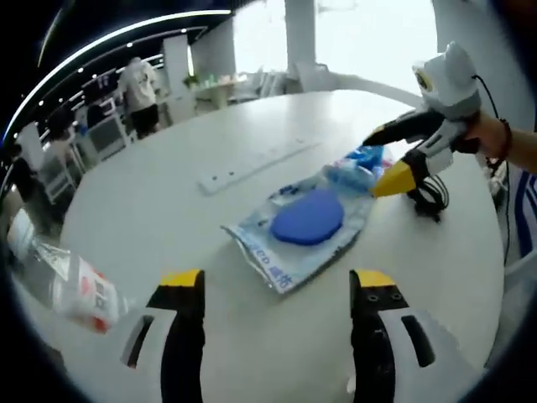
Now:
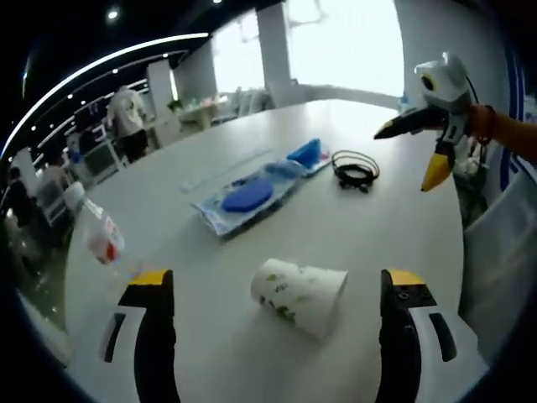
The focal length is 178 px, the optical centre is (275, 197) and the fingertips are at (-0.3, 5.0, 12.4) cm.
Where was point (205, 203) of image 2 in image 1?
[243, 223]
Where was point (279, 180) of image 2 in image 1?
[348, 195]
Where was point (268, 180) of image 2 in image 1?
[334, 193]
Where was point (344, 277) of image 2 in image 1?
out of view
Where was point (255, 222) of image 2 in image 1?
[328, 267]
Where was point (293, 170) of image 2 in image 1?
[364, 181]
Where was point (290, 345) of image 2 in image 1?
out of view
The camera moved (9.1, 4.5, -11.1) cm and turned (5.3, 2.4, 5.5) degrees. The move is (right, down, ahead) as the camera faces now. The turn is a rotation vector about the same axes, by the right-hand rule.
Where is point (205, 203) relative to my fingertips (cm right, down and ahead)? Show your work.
Same point in image 1: (243, 223)
Lens distortion: small
Corrected for the turn = (243, 223) rotated by (-5.3, -2.4, -5.5) degrees = (238, 244)
Shift in y = 244 − 203 = 41 px
Pixels from centre = 244 − 197 = 47 px
Depth = (focal length × move down − pixels from centre × move ahead) / shift = (178 × 4.5 − 47 × (-11.1)) / 41 = (801 − (-521.7)) / 41 = 1322.7 / 41 = 32.3 cm
Right of the camera ≈ -13.5 cm
Down from the camera ≈ 1.2 cm
Offset = (right, down, depth) − fingertips = (-13.5, 1.2, 32.3) − (-0.3, 5.0, 12.4) = (-13.2, -3.8, 19.9) cm
Between the fingers? no
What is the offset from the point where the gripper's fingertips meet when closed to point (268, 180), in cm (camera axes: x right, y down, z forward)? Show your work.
Same point in image 1: (334, 193)
Lens distortion: small
Corrected for the turn = (334, 193) rotated by (-5.3, -2.4, -5.5) degrees = (326, 204)
Shift in x = 326 − 268 = 58 px
Pixels from centre = 326 − 275 = 51 px
Depth = (focal length × move right − pixels from centre × move ahead) / shift = (178 × 9.1 − 51 × (-11.1)) / 58 = (1619.8 − (-566.1)) / 58 = 2185.9 / 58 = 37.7 cm
Right of the camera = (x − centre x) × depth / focal length = (268 − 275) × 37.7 / 178 = -1.5 cm
Down from the camera = (y − centre y) × depth / focal length = (180 − 197) × 37.7 / 178 = -3.6 cm
Offset = (right, down, depth) − fingertips = (-1.5, -3.6, 37.7) − (-0.3, 5.0, 12.4) = (-1.2, -8.6, 25.3) cm
Between the fingers? no
